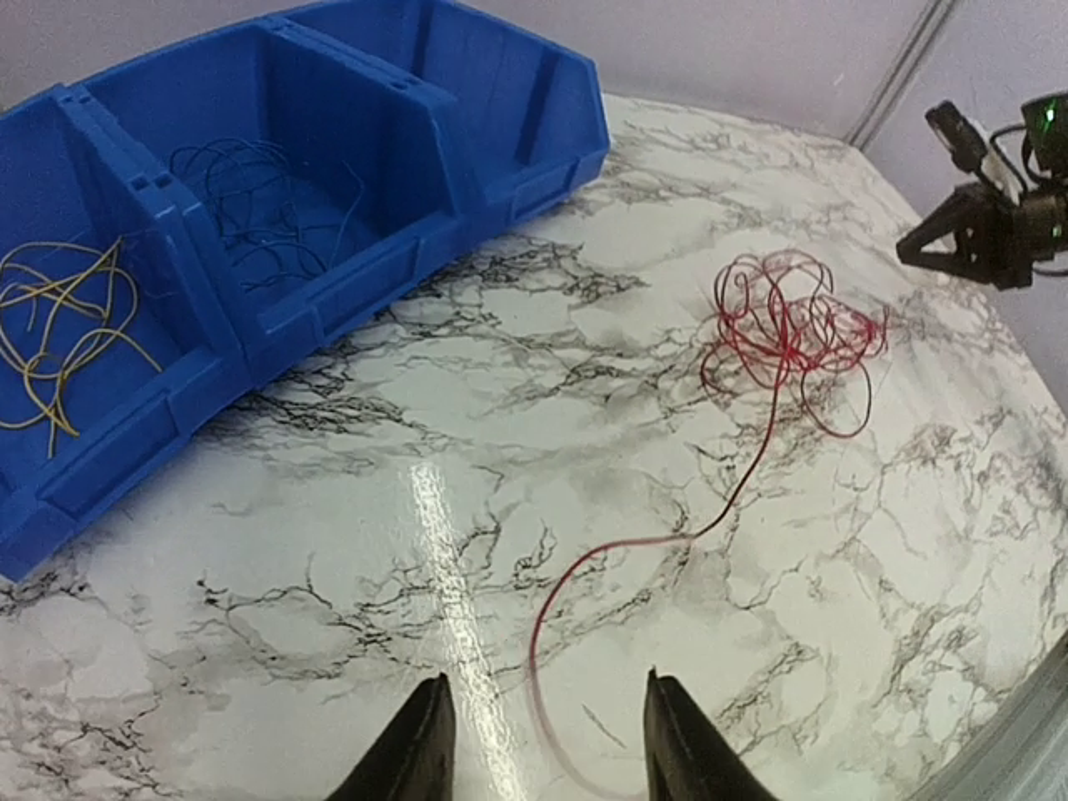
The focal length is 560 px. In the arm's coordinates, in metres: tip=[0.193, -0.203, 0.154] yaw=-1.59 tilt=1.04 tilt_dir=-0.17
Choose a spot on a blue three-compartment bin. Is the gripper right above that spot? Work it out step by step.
Blue three-compartment bin: at (501, 100)
Going straight down, the gripper lands at: (463, 726)
Gap right in the image ≈ -0.010 m, ignoring height (the point only appears right of the landing spot because of the viewpoint)
Gap up in the image ≈ 0.431 m
Image right, in the arm's axes = (cos(yaw), sin(yaw)) = (cos(-1.59), sin(-1.59)) = (-0.019, -1.000)
Image up, in the arm's axes = (-sin(yaw), cos(yaw)) = (1.000, -0.019)
Move = gap right × image right + gap up × image up = -0.010 × (-0.019, -1.000) + 0.431 × (1.000, -0.019) = (0.431, 0.002) m
New position = tip + move = (0.193, -0.203) + (0.431, 0.002) = (0.624, -0.201) m
Length of the move = √(0.431² + 0.002²) = 0.431 m
Lined up (within 0.02 m)? 0.431 ≥ 0.02, so no
